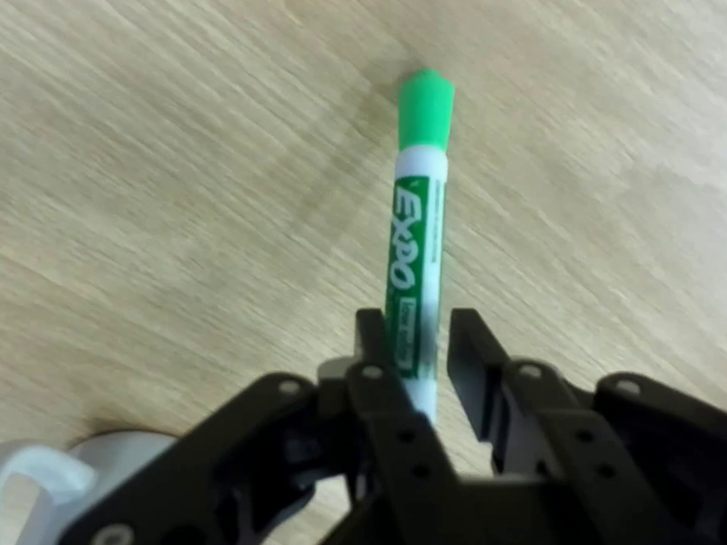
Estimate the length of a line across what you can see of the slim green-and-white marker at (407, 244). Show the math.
Actual size ≈ 1.5 cm
Edges: (390, 243), (441, 246)
Size in pixels = √((441 − 390)² + (246 − 243)²) = 51 px
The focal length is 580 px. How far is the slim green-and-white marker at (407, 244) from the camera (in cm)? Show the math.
Distance from the camera = focal length × actual size / size in pixels = 580 × 1.5 / 51 = 17.1 cm
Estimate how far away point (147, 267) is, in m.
0.224
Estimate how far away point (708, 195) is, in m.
0.205
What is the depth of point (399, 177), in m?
0.172
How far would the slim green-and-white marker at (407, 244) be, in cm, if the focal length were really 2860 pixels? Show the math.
Distance from the camera = focal length × actual size / size in pixels = 2860 × 1.5 / 51 = 84.1 cm
